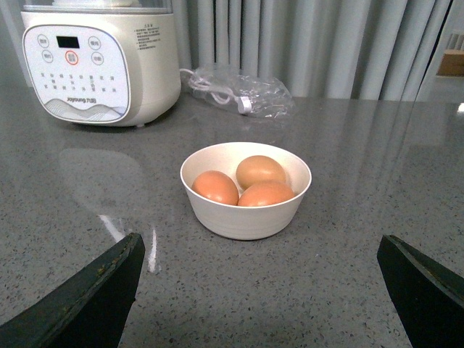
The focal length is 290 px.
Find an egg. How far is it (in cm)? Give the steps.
Location: (213, 185)
Edges: (197, 177), (238, 197)
Size in pixels = sqrt((238 - 197)^2 + (197 - 177)^2) = 46 px
True size: about 4.3 cm
Distance from the camera = focal length * true size / size in pixels = 290 * 4.3 / 46 = 27.1 cm
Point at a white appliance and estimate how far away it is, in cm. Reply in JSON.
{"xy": [102, 61], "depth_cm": 39.1}
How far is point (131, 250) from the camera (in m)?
0.089
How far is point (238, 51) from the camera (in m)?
0.636
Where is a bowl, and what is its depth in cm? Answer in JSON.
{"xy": [233, 221], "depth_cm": 23.3}
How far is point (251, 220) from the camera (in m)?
0.229
